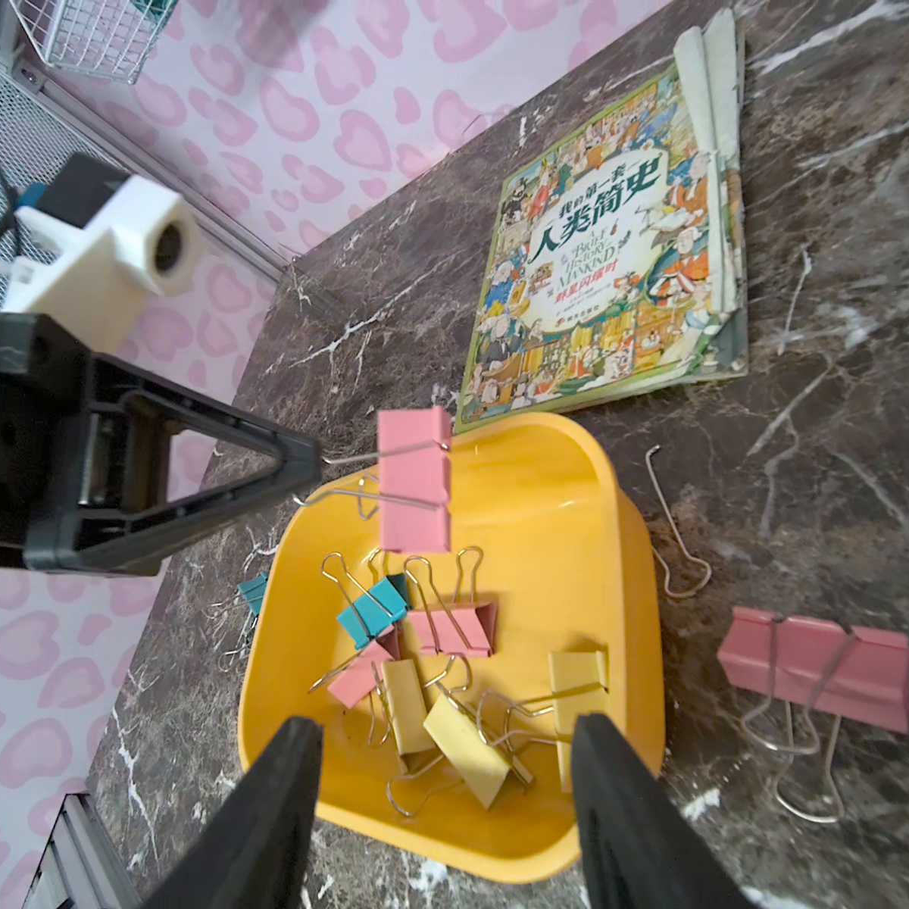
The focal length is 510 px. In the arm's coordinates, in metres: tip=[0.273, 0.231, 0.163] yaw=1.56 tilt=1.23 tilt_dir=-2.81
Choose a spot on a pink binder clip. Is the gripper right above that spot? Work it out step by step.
Pink binder clip: pixel (413, 480)
Where the gripper would land: (727, 799)
Gap right in the picture: about -0.046 m
Gap up in the picture: about 0.093 m
Picture right, in the arm's axes = (cos(yaw), sin(yaw)) = (cos(1.56), sin(1.56)) = (0.011, 1.000)
Picture up, in the arm's axes = (-sin(yaw), cos(yaw)) = (-1.000, 0.011)
Move = gap right * picture right + gap up * picture up = -0.046 * (0.011, 1.000) + 0.093 * (-1.000, 0.011) = (-0.094, -0.045) m
Target = tip + move = (0.273, 0.231) + (-0.094, -0.045) = (0.179, 0.186) m
Distance to move = sqrt((-0.094)^2 + (-0.045)^2) = 0.104 m
Lined up (within 0.02 m)? 0.104 >= 0.02, so no
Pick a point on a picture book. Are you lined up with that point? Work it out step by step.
Picture book: pixel (605, 260)
Where the gripper would land: (727, 799)
Gap right in the picture: about 0.016 m, ignoring height (the point only appears left of the landing spot because of the viewpoint)
Gap up in the picture: about 0.265 m
Picture right, in the arm's axes = (cos(yaw), sin(yaw)) = (cos(1.56), sin(1.56)) = (0.011, 1.000)
Picture up, in the arm's axes = (-sin(yaw), cos(yaw)) = (-1.000, 0.011)
Move = gap right * picture right + gap up * picture up = 0.016 * (0.011, 1.000) + 0.265 * (-1.000, 0.011) = (-0.265, 0.019) m
Target = tip + move = (0.273, 0.231) + (-0.265, 0.019) = (0.008, 0.250) m
Distance to move = sqrt((-0.265)^2 + 0.019^2) = 0.266 m
Lined up (within 0.02 m)? 0.266 >= 0.02, so no
